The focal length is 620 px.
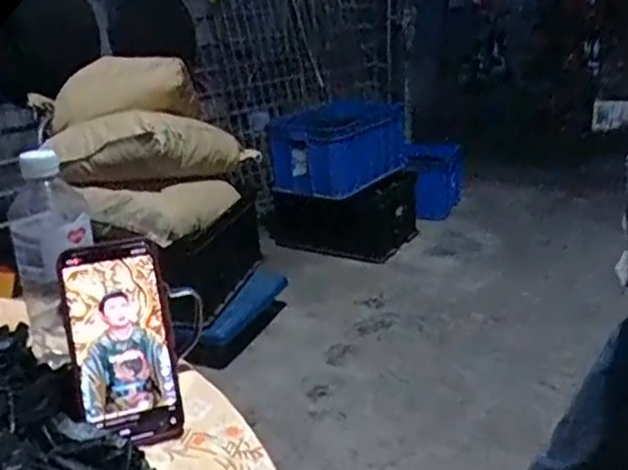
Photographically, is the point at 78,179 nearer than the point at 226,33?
Yes

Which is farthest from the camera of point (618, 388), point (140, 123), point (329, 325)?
point (329, 325)

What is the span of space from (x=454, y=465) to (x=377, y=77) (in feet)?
4.642

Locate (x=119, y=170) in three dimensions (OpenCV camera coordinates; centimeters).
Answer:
(-48.7, -16.1, 154.5)

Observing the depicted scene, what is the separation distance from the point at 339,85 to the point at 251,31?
49.5 cm

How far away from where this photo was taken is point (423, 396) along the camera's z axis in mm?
1768

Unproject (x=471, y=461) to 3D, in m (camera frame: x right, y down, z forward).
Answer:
(0.389, 0.558, 1.521)

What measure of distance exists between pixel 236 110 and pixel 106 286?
1812mm

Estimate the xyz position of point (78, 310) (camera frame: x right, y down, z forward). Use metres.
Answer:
(-0.183, 0.059, 0.478)

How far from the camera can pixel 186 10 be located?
2024 mm

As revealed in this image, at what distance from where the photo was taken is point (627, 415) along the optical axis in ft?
4.148

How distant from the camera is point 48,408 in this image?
0.472m

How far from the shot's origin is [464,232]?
2.474m

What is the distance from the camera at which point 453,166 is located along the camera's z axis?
2.236m

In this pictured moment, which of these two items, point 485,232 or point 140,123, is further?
point 485,232

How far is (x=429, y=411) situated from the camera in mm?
1707

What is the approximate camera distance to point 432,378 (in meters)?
1.849

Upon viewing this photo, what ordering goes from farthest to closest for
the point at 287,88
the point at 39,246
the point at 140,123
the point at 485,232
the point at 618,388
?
the point at 485,232 > the point at 287,88 > the point at 140,123 > the point at 618,388 > the point at 39,246

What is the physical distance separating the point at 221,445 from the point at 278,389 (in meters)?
1.285

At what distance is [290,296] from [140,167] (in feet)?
2.258

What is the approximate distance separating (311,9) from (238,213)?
0.751m

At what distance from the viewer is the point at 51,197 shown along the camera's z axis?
0.541 meters

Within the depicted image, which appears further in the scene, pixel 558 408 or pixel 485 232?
pixel 485 232
